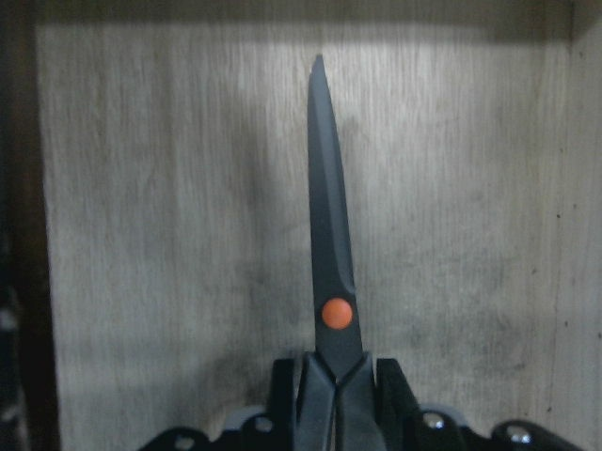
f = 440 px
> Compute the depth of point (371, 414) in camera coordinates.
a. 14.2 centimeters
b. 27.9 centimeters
a
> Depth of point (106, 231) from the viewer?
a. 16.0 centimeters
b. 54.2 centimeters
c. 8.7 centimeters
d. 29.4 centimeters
a
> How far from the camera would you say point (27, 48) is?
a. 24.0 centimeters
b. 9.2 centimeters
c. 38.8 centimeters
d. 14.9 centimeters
d
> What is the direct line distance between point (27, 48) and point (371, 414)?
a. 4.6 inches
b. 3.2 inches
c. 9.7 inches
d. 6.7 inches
d
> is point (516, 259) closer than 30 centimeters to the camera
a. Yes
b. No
a
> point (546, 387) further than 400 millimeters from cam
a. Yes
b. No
b
